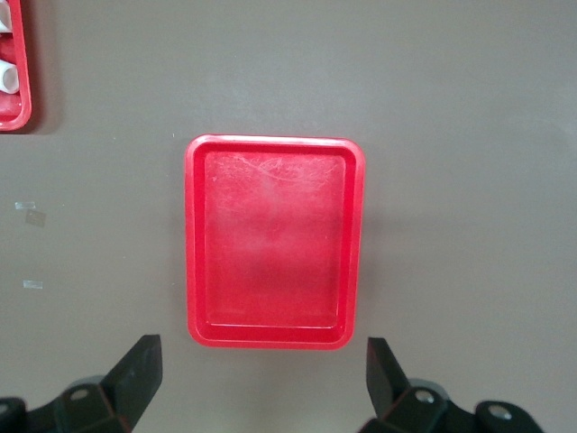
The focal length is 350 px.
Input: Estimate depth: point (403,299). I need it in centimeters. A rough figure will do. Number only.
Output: 58
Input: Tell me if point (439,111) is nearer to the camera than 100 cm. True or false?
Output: true
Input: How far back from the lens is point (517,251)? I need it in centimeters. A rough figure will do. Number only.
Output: 57
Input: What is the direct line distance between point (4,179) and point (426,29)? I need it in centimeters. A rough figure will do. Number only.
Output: 69
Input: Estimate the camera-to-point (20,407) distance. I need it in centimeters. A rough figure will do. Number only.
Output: 12
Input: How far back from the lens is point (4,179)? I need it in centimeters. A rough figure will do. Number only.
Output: 54
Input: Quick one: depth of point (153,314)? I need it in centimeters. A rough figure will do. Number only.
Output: 58
